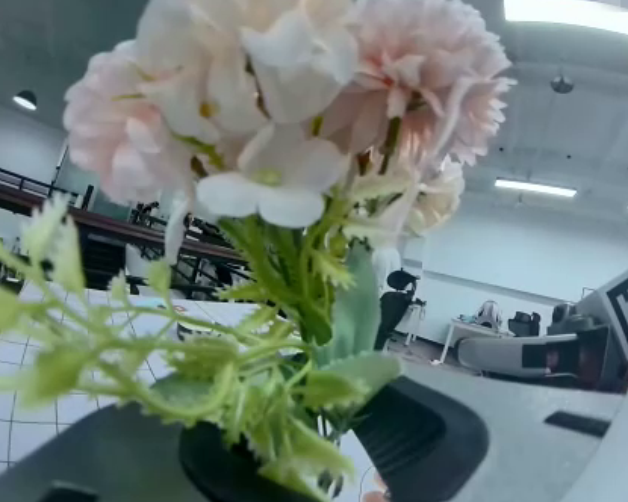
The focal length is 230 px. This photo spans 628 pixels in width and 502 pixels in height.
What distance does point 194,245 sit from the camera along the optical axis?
3.477 feet

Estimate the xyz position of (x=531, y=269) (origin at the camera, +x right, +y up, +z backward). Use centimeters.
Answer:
(387.3, -36.2, -307.2)

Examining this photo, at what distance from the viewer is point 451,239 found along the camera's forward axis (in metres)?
3.962

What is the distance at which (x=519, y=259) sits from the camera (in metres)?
3.226

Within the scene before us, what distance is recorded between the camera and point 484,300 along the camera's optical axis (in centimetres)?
341.2

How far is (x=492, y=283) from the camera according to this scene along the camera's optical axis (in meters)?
3.410

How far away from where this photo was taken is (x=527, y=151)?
2457 mm

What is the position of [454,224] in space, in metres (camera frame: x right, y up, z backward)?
(2.753, 0.517, -3.987)

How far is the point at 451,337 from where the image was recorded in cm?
331.4

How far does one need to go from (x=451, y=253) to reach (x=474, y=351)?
4502mm

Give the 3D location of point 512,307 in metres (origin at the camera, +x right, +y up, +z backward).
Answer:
(3.452, -1.024, -3.131)

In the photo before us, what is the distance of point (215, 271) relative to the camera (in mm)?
2842

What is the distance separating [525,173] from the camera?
103.12 inches

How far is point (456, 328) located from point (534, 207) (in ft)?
9.228
